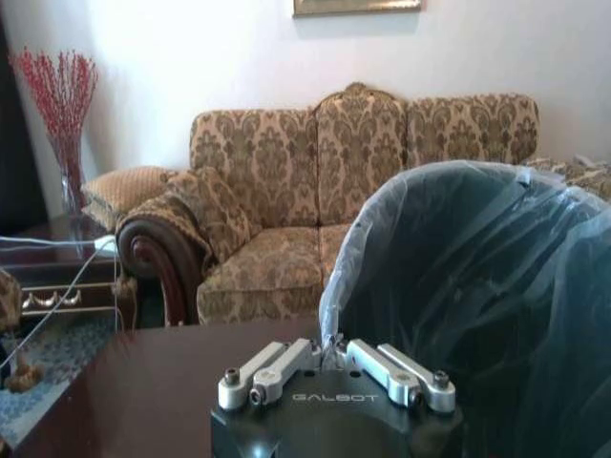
Input: The point at (x=338, y=41) or the point at (x=28, y=316), which one's closer?
Output: the point at (x=28, y=316)
Input: Is the point at (x=306, y=129) more than 300 cm from where the picture was taken?
Output: no
Input: Which of these two is further from the camera: the point at (x=85, y=301), the point at (x=77, y=192)?
Output: the point at (x=77, y=192)
Input: For the log: distance between the point at (x=338, y=41) and the point at (x=306, y=129) (centimeters)?
Output: 54 cm
Input: The point at (x=67, y=123) is how far from the camera (centimeters)?
Output: 194 cm
Input: Find the depth of the point at (x=310, y=192). Use centimeters.
Output: 185 cm
Input: How far are the point at (x=85, y=301) and the point at (x=28, y=316) from each other (centimeters)?
Output: 28 cm
